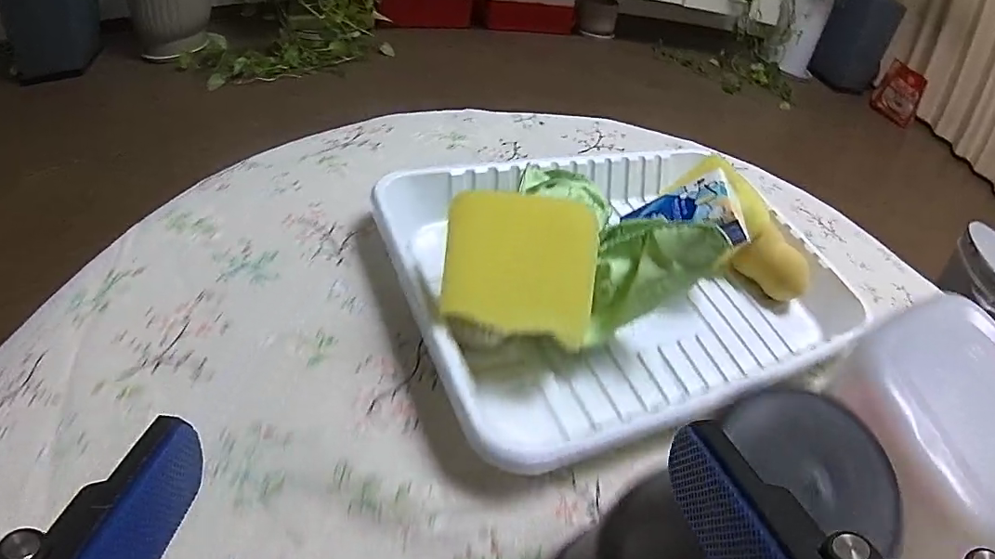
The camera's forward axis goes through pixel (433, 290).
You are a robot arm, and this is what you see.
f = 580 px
pos of the yellow sponge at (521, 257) relative to cam, x right, y down, z forward, in millimeters [38, -2, 238]
